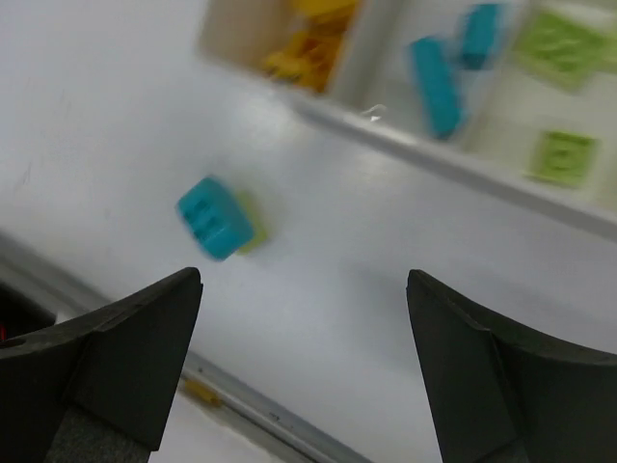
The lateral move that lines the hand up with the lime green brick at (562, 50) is 16 cm to the right.
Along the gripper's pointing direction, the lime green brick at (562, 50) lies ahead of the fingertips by 16 cm.
